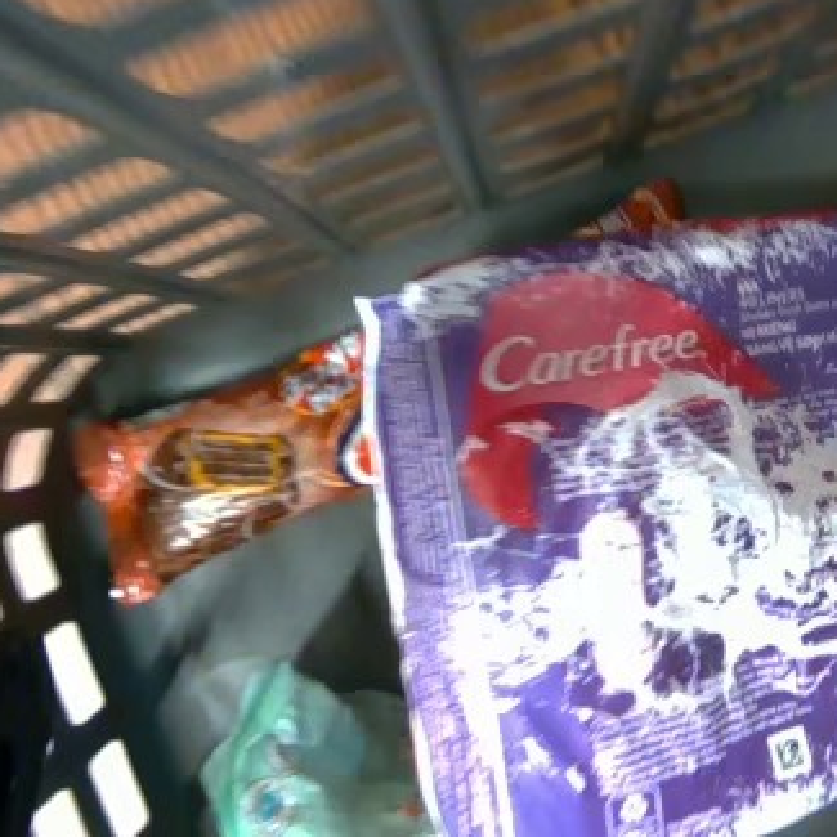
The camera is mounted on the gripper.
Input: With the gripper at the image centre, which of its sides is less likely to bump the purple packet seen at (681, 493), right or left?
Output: Left.
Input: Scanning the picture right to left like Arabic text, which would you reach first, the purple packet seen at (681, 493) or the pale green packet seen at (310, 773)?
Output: The purple packet.
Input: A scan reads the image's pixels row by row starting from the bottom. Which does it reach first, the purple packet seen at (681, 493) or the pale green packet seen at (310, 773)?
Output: The pale green packet.
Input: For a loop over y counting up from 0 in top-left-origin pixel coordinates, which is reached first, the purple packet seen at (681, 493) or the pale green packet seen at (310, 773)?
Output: The purple packet.
